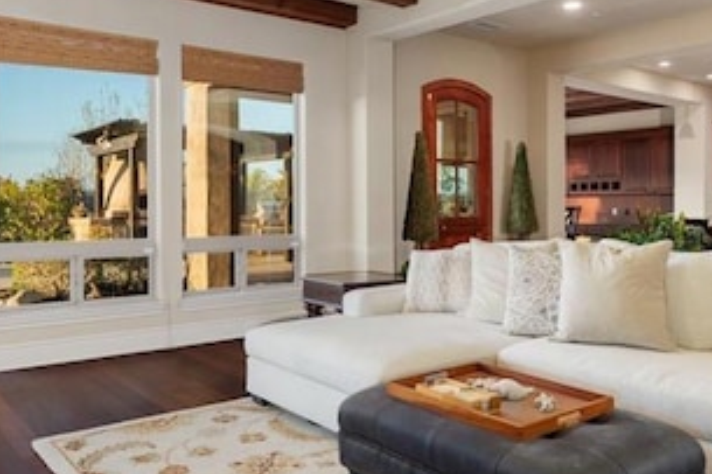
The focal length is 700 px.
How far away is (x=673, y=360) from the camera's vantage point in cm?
303

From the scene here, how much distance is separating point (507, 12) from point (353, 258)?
2674 millimetres

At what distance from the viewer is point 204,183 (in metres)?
6.10

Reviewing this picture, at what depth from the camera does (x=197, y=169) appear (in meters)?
6.06

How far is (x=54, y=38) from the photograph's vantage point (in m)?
5.24

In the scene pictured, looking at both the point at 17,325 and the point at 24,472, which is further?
the point at 17,325

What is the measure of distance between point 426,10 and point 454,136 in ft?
5.64

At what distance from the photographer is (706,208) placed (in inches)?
390

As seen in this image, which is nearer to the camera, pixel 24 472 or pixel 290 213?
pixel 24 472

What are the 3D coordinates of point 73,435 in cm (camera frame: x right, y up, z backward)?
(-143, -101, -374)

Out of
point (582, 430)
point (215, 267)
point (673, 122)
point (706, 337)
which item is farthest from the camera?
point (673, 122)

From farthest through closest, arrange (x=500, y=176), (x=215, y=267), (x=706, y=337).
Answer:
(x=500, y=176) > (x=215, y=267) > (x=706, y=337)

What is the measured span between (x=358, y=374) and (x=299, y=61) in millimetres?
3893

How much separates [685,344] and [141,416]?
2915mm

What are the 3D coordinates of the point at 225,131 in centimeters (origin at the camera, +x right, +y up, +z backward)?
(-114, 94, -621)

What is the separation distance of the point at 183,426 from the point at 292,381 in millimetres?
635

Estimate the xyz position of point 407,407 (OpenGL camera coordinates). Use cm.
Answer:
(19, -61, -254)

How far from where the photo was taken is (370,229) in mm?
6542

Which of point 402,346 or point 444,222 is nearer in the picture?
point 402,346

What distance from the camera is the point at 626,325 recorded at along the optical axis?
128 inches

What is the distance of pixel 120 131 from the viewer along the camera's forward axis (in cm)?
571

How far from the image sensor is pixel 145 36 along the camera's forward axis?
5.63 meters

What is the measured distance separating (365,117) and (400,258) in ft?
4.62
